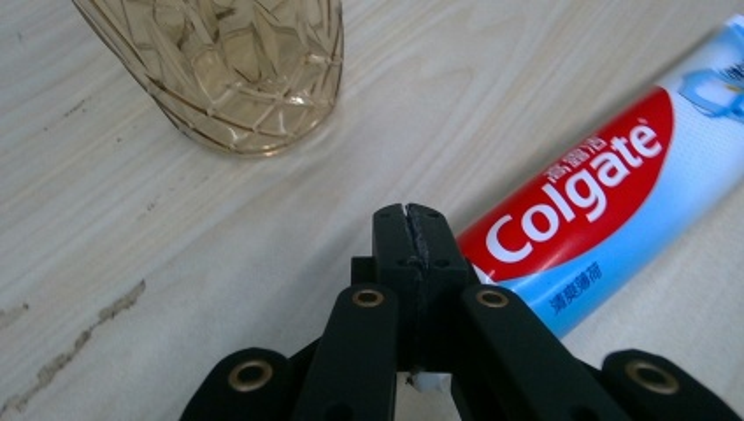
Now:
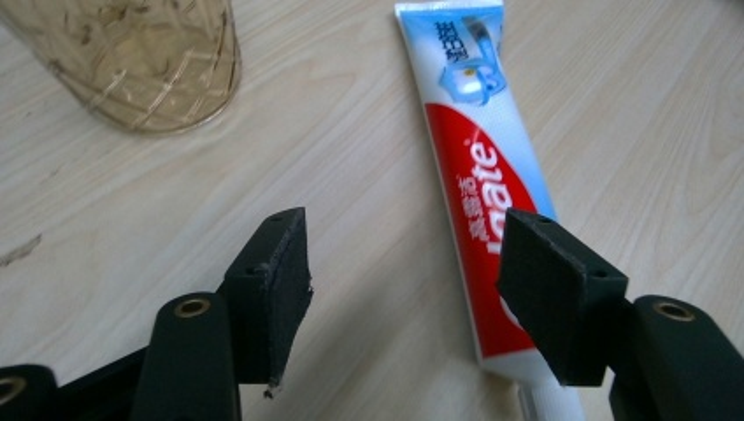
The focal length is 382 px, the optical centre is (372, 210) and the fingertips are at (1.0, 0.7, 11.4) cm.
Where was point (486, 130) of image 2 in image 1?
[679, 133]
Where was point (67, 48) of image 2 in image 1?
[172, 61]
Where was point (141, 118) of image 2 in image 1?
[243, 138]
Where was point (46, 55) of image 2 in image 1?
[145, 72]
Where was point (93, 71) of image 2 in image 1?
[197, 86]
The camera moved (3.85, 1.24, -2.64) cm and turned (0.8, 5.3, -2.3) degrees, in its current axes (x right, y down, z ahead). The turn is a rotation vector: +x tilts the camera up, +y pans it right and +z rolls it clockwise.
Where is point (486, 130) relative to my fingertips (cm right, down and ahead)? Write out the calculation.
Match in image 1: (679, 133)
Lens distortion: small
With the camera's turn undone = (679, 133) rotated by (-0.8, -5.3, 2.3) degrees = (627, 154)
Disparity in x = 627 - 486 = 141 px
Pixels from centre = 627 - 372 = 255 px
Depth = (focal length * move right - pixels from centre * move ahead) / disparity = (382 * 3.85 - 255 * (-2.64)) / 141 = (1470.7 - (-673.2)) / 141 = 2143.9 / 141 = 15.2 cm
Right of the camera = (x - centre x) * depth / focal length = (486 - 372) * 15.2 / 382 = 4.5 cm
Down from the camera = (y - centre y) * depth / focal length = (130 - 210) * 15.2 / 382 = -3.2 cm
From the fingertips = (right, down, depth) - fingertips = (4.5, -3.2, 15.2) - (1.0, 0.7, 11.4) = (3.5, -3.9, 3.8) cm
Between the fingers? no
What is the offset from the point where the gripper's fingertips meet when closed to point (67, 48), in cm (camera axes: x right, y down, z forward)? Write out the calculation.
Match in image 1: (172, 61)
Lens distortion: small
With the camera's turn undone = (172, 61) rotated by (-0.8, -5.3, 2.3) degrees = (132, 50)
Disparity in x = 132 - 67 = 65 px
Pixels from centre = 132 - 372 = -240 px
Depth = (focal length * move right - pixels from centre * move ahead) / disparity = (382 * 3.85 - (-240) * (-2.64)) / 65 = (1470.7 - 633.6) / 65 = 837.1 / 65 = 12.9 cm
Right of the camera: about -10.4 cm
Down from the camera: about -5.6 cm
From the fingertips = (right, down, depth) - fingertips = (-10.4, -5.6, 12.9) - (1.0, 0.7, 11.4) = (-11.4, -6.3, 1.5) cm
Between the fingers? no
